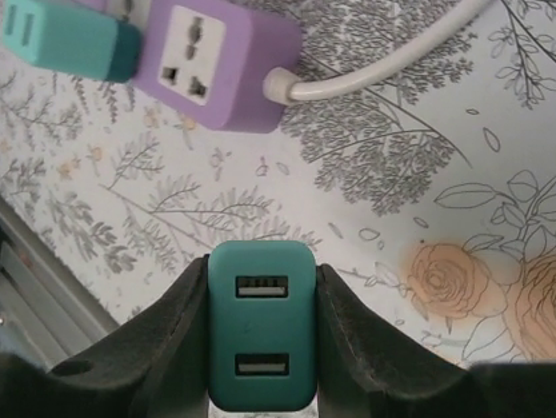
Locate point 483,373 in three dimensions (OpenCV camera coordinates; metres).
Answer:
(0.013, 0.011, 0.034)

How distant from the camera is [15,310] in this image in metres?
0.419

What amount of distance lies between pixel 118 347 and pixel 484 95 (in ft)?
0.459

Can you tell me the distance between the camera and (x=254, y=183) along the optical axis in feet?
0.784

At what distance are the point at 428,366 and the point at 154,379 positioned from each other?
0.039 m

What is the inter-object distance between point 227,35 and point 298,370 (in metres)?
0.133

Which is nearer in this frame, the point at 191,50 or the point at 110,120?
the point at 191,50

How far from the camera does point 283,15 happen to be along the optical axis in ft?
0.719

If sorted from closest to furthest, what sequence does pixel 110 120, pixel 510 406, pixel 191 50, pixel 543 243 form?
pixel 510 406
pixel 543 243
pixel 191 50
pixel 110 120

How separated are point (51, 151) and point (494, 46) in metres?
0.297

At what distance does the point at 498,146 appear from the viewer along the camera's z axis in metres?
0.169

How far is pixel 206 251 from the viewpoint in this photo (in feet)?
0.866

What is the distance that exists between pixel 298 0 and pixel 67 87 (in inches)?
7.49

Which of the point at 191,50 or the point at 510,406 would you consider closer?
the point at 510,406

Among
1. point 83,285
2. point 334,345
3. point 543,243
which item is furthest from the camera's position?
point 83,285

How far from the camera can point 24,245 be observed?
15.79 inches

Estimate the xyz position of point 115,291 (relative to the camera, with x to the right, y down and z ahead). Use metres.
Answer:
(-0.100, 0.051, 0.322)

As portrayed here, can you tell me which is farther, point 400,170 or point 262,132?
point 262,132

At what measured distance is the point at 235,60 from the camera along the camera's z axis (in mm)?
198

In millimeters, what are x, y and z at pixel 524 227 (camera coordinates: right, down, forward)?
(78, 6, 166)

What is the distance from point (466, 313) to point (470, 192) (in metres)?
0.041

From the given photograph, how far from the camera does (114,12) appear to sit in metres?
0.245

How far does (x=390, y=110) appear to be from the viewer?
7.56 inches
